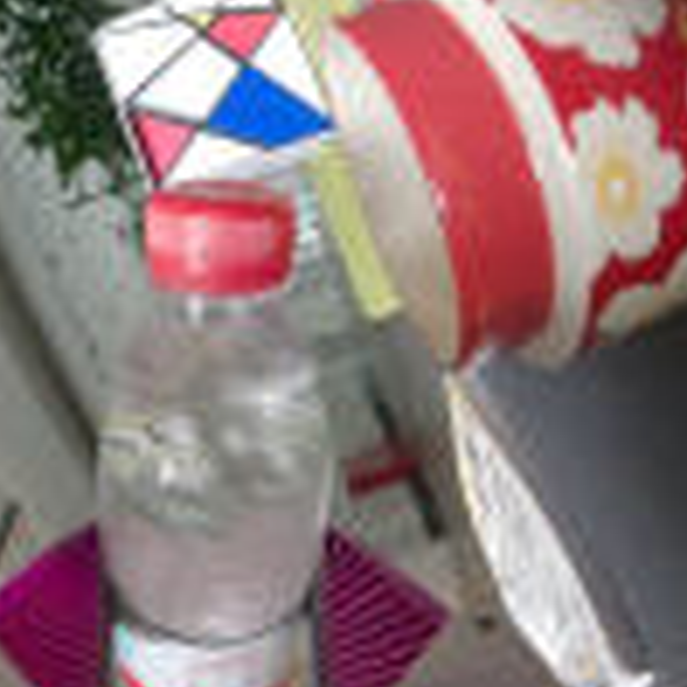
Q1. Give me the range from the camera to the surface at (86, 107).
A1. 3046 mm

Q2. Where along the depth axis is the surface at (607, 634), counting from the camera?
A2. 280 mm

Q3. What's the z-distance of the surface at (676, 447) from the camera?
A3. 199 mm

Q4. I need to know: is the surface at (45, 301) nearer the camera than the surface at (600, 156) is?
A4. No

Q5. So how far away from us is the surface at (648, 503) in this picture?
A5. 233 mm

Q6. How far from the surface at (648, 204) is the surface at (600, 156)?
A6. 14 mm

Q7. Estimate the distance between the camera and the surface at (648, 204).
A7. 100 mm

